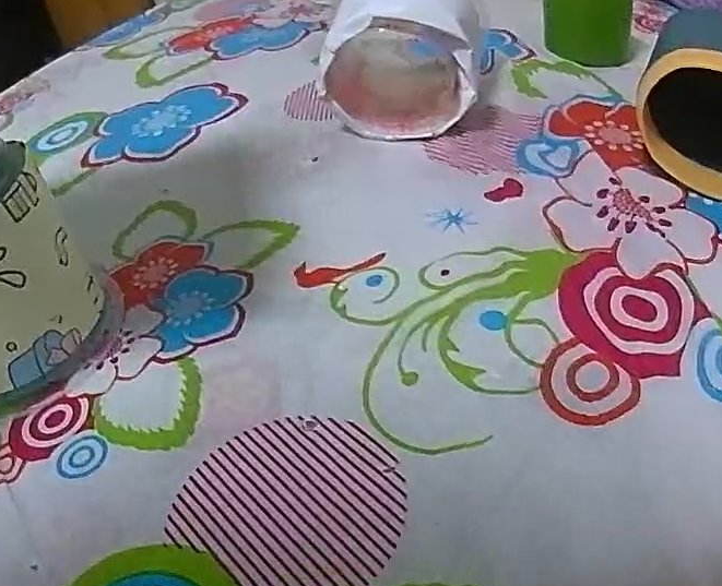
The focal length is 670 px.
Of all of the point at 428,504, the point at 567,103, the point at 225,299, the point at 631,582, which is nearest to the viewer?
the point at 631,582

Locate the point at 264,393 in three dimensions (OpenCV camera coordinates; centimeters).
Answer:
(-2.7, 2.8, 18.7)

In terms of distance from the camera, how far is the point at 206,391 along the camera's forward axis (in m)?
0.19

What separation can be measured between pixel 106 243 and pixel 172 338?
7.4cm

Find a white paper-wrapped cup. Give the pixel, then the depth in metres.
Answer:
(404,48), 0.269 metres

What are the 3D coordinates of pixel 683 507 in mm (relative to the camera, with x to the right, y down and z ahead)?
(81, 47, 147)

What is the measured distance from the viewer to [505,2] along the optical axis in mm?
443

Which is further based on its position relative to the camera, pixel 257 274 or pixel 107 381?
pixel 257 274

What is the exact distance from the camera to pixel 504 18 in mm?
415

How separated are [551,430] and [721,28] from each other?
0.691ft

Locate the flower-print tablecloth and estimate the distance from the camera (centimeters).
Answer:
[623, 572], 13.6 centimeters

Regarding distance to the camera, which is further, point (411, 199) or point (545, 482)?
point (411, 199)

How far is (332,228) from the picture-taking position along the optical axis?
0.24 m

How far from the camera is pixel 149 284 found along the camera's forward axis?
23.4 centimetres

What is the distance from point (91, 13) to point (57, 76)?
0.60m

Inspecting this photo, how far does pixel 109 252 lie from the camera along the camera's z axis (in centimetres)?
25.4

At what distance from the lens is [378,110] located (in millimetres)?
288

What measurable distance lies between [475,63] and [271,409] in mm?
175

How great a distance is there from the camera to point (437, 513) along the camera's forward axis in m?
0.15
